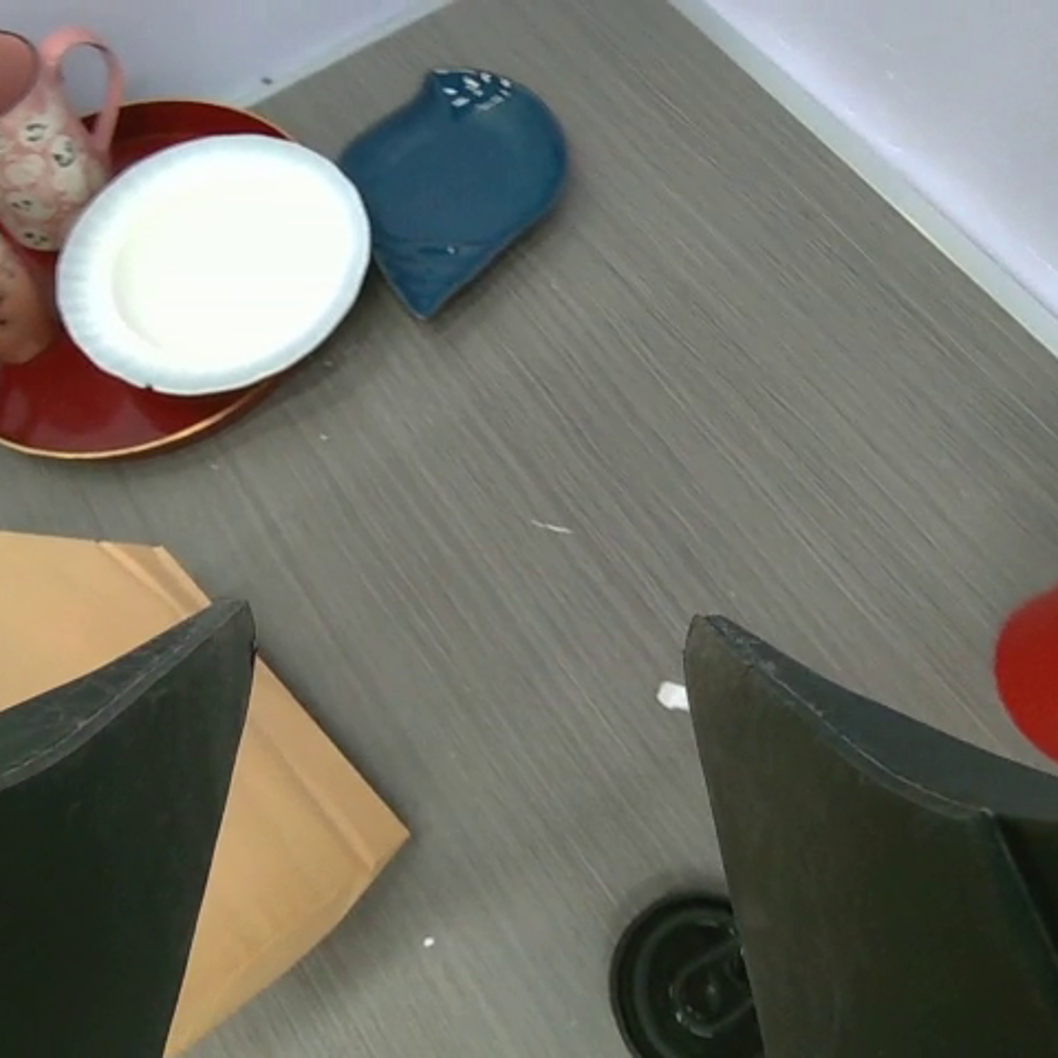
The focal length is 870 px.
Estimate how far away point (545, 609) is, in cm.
50.7
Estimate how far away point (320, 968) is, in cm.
44.6
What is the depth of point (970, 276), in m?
0.567
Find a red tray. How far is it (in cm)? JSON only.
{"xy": [38, 408], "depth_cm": 57.5}
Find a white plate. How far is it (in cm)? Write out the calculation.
Location: (214, 261)
Opposite edges: (72, 336), (357, 193)
Size in the image = √((357 - 72)² + (336 - 193)²) = 319 px
Real size ≈ 20.7 cm
Depth = focal length · real size / size in the image = 870 · 20.7 / 319 = 56.5 cm
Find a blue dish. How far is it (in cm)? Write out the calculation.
Location: (457, 177)
Opposite edges: (373, 247), (539, 98)
Size in the image = √((539 - 373)² + (247 - 98)²) = 223 px
Real size ≈ 16.1 cm
Depth = focal length · real size / size in the image = 870 · 16.1 / 223 = 62.8 cm
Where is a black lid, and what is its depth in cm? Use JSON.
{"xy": [682, 986], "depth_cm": 39.1}
